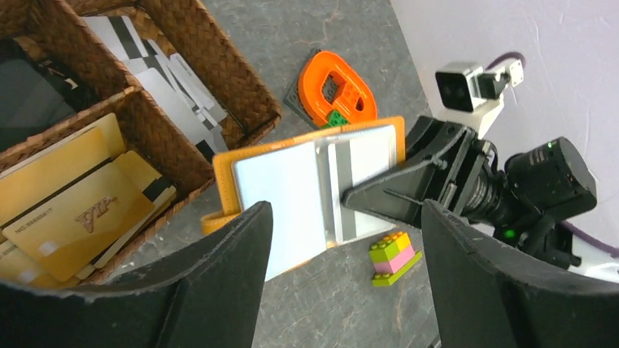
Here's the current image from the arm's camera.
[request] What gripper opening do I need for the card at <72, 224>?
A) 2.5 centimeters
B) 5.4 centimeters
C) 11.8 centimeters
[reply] B
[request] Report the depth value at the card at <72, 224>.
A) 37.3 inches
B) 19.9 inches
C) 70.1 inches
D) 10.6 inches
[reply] D
